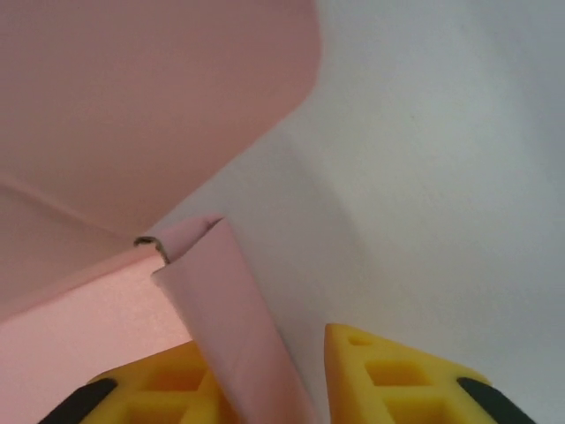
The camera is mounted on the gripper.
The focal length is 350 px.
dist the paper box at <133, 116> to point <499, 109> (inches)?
4 inches

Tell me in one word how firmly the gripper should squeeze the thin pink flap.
Gently

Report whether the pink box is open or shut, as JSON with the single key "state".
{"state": "open"}

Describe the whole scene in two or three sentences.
A pink box or folder made of thin, folded card lies on a plain pale grey surface, filling the left side of the view. Two yellow gripper fingers reach in from the bottom edge, one on either side of a narrow pink flap. The rest of the surface, to the right, is empty.

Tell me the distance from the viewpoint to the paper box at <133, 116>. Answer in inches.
3 inches

